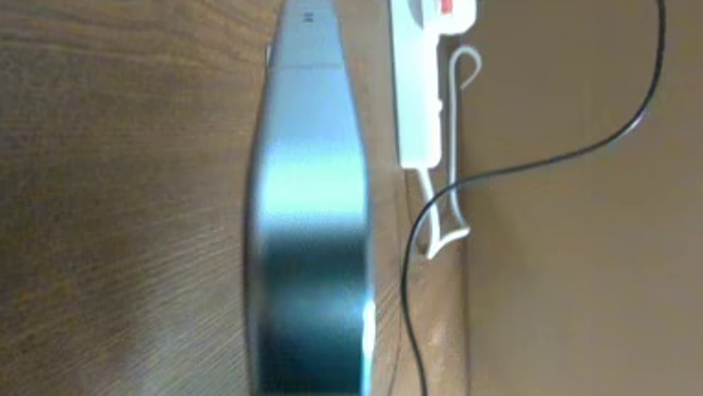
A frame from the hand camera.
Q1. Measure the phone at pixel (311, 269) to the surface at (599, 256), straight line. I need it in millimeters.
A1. 892 mm

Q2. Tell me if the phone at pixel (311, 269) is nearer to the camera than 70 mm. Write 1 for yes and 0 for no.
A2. 1

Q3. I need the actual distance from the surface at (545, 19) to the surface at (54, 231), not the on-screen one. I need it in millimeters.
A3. 851 mm

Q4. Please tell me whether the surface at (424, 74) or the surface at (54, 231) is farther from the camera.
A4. The surface at (424, 74)

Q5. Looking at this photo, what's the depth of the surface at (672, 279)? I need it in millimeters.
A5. 835 mm

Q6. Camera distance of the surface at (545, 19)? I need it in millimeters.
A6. 871 mm

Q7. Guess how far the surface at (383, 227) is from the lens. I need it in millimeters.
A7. 428 mm

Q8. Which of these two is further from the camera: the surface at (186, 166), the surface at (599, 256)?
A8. The surface at (599, 256)

